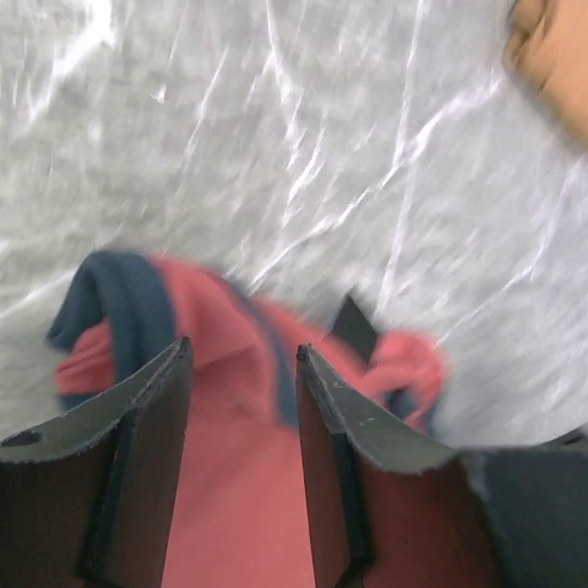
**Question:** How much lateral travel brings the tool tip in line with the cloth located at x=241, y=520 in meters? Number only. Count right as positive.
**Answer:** -0.006

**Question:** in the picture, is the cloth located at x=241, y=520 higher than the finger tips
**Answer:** no

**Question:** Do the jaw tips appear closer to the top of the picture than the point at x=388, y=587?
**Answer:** yes

